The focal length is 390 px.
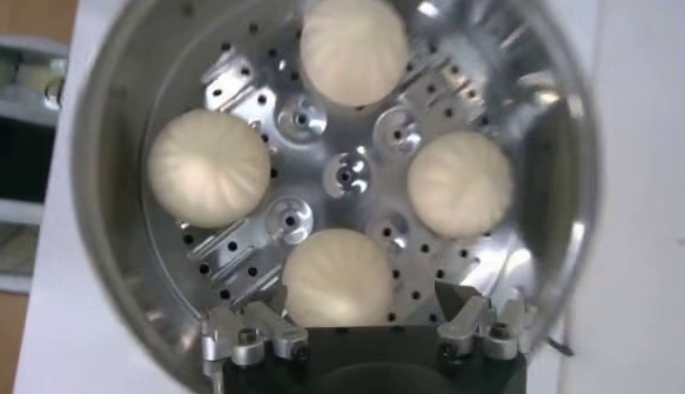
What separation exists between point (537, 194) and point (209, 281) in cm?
23.8

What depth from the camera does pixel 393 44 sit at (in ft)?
0.836

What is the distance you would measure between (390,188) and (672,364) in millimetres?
469

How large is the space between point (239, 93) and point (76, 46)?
0.261 m

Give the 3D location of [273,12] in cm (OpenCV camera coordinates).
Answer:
(-5.0, -13.3, 28.3)

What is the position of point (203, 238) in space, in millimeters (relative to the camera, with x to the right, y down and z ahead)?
(-97, 29, 272)

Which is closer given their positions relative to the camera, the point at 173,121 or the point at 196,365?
the point at 196,365

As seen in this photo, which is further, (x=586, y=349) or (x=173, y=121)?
(x=586, y=349)

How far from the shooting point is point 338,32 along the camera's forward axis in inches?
9.90

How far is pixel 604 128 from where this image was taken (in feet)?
1.515

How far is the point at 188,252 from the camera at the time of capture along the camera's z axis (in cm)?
27.0

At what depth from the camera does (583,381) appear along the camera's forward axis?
45.5 centimetres

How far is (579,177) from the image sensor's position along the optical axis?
0.238m

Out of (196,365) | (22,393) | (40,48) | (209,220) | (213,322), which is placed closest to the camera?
(213,322)

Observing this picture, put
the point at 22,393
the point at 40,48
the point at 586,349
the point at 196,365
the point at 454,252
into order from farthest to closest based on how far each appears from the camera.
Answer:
the point at 40,48 > the point at 586,349 > the point at 22,393 > the point at 454,252 > the point at 196,365

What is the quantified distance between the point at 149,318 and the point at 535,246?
24.4cm

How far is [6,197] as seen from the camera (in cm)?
79.3

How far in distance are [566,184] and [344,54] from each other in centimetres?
16.7

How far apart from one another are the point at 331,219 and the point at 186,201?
0.100m

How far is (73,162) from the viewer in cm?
19.8

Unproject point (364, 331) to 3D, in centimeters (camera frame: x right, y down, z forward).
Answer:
(1.0, 5.7, 16.3)

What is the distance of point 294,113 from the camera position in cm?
28.4

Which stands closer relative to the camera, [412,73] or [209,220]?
[209,220]
